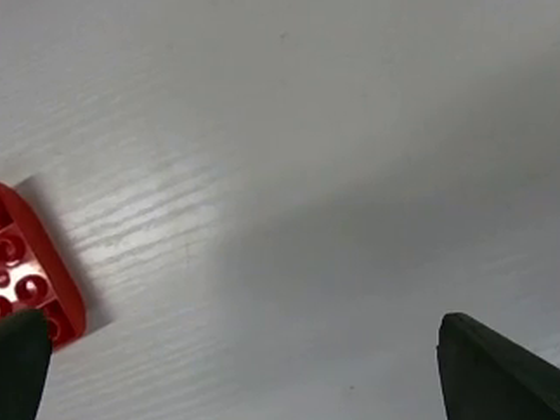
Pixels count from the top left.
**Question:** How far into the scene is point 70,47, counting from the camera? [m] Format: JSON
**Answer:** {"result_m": 0.253}

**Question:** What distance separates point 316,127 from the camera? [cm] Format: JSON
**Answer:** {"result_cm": 24.9}

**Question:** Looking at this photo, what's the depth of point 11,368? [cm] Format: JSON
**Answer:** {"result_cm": 12.8}

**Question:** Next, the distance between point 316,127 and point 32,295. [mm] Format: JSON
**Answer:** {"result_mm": 118}

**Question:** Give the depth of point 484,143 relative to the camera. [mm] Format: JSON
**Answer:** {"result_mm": 246}

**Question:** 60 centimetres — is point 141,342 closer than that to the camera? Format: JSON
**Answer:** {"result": true}

